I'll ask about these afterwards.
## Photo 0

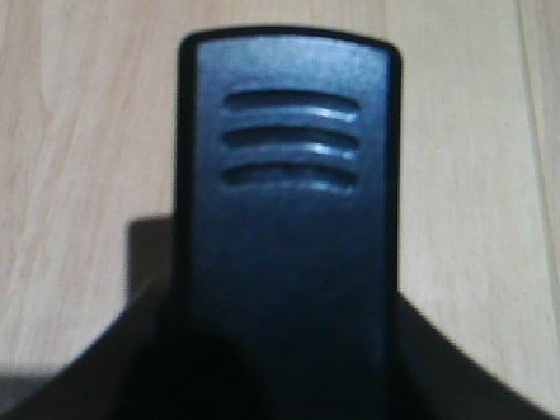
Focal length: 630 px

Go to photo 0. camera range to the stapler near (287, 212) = 7.8 cm
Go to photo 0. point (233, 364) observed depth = 7.8 cm
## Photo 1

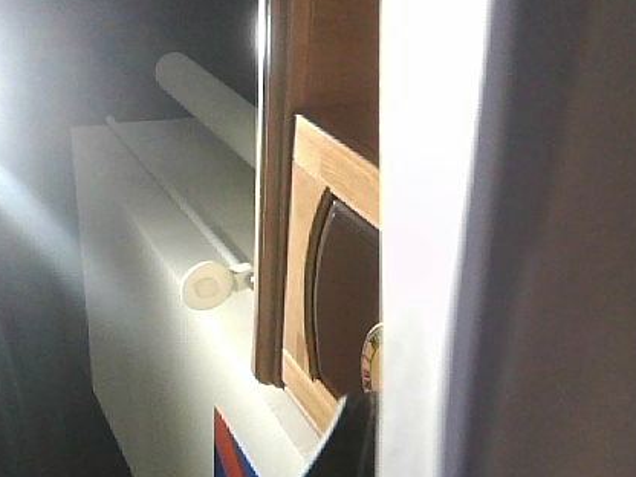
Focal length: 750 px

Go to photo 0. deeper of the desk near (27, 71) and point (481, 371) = The desk near (27, 71)
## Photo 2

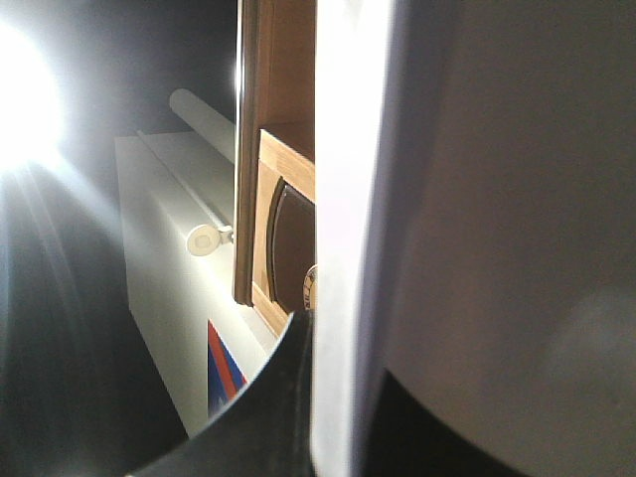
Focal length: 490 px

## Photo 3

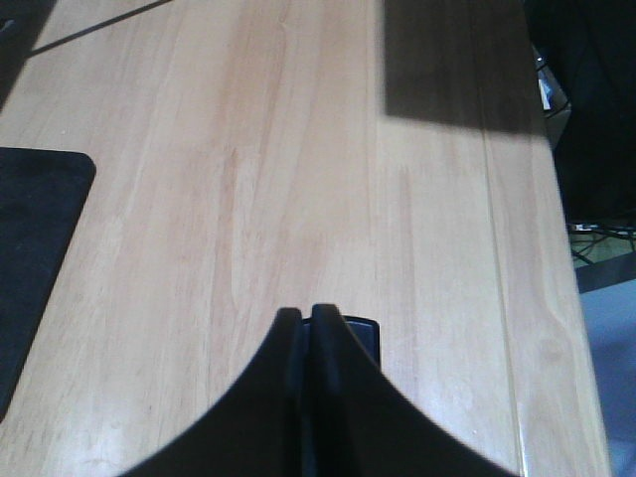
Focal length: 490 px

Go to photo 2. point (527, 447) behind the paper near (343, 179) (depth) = 8.7 cm
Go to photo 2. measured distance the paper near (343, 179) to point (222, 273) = 147.7 cm
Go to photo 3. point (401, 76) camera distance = 34.0 cm
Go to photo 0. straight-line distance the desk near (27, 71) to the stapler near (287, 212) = 11.4 cm
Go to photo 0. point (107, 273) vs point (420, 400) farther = Point (107, 273)
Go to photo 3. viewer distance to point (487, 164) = 30.4 cm
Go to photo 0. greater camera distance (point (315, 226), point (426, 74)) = Point (426, 74)
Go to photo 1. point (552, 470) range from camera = 14.5 cm
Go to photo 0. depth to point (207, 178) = 7.7 cm
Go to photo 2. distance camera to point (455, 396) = 14.8 cm
